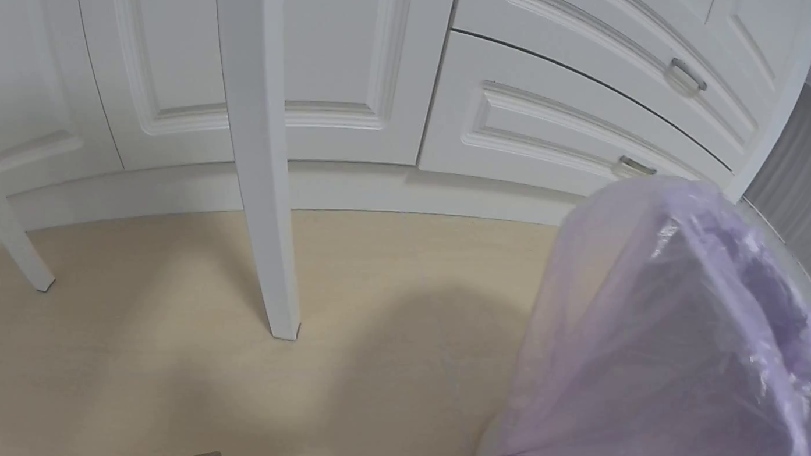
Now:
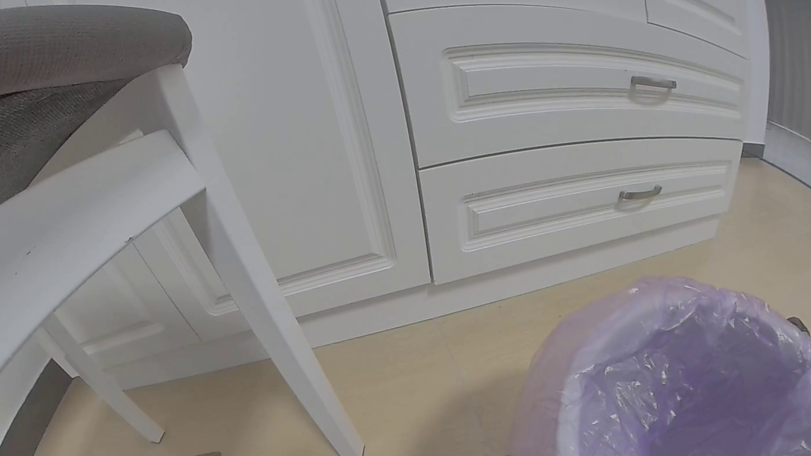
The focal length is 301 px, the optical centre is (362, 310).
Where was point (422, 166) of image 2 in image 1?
[456, 27]
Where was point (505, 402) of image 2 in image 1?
[467, 310]
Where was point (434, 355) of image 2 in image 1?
[396, 245]
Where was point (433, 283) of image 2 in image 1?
[416, 167]
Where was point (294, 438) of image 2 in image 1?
[213, 301]
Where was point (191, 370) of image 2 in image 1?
[104, 211]
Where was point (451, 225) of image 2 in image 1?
[460, 106]
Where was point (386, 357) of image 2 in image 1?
[341, 235]
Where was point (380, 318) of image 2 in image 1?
[344, 192]
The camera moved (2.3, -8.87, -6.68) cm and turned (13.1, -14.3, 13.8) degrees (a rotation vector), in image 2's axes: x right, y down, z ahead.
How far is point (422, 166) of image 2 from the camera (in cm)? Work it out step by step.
In image 1: (456, 27)
Lens distortion: too large to triangulate
Depth by eye ≈ 35.0 cm
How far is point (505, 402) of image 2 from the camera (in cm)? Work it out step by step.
In image 1: (467, 310)
Lens distortion: too large to triangulate
Depth by eye ≈ 37.7 cm
